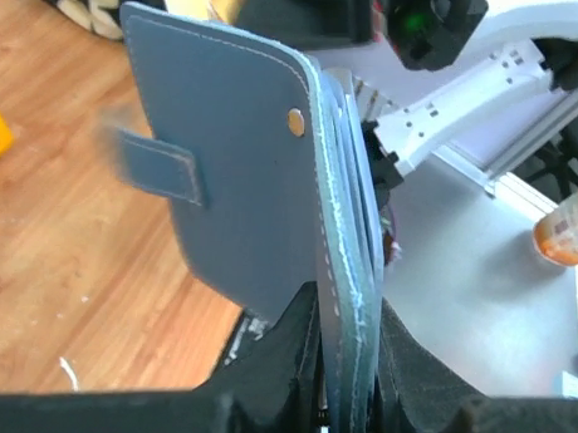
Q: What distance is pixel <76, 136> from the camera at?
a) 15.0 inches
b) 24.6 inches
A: b)
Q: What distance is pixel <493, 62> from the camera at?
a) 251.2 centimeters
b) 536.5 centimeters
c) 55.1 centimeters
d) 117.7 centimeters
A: c)
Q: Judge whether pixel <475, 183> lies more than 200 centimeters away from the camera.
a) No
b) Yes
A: a)
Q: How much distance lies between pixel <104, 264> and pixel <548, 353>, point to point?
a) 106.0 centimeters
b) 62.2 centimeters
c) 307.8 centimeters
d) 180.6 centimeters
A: b)
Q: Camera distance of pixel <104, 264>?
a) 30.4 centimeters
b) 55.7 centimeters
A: b)
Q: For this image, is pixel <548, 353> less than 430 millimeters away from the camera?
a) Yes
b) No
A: b)
